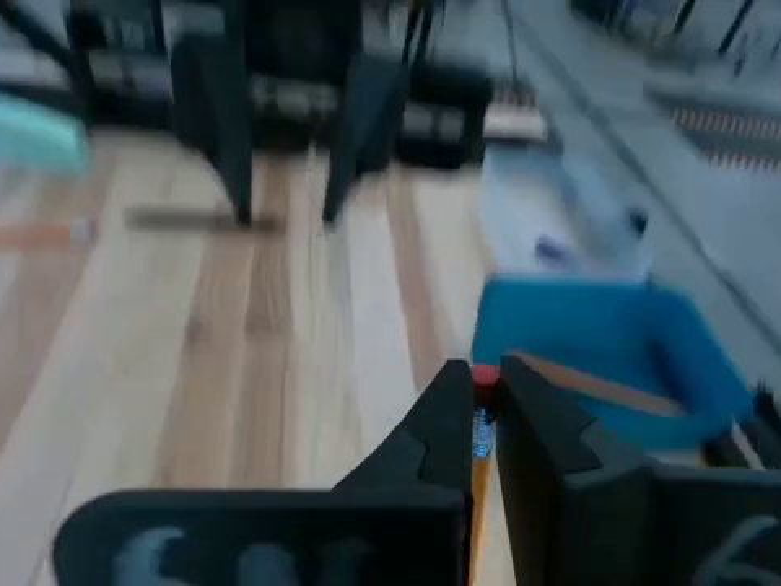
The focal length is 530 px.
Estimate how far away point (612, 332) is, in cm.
47.7
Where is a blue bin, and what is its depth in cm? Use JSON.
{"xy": [623, 332], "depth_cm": 47.9}
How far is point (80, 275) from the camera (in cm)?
42.3
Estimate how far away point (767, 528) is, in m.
0.034
